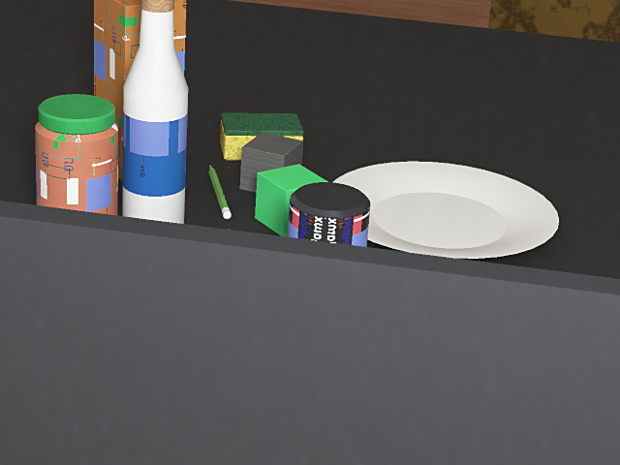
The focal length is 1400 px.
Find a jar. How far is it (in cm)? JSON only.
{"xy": [77, 154], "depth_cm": 123.8}
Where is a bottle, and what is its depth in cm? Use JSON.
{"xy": [155, 122], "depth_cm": 129.0}
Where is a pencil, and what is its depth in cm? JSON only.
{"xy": [219, 193], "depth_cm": 142.0}
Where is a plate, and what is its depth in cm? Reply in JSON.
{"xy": [451, 209], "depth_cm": 143.0}
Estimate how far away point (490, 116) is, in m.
1.700
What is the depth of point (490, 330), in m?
0.770
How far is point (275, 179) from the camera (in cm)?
135.3
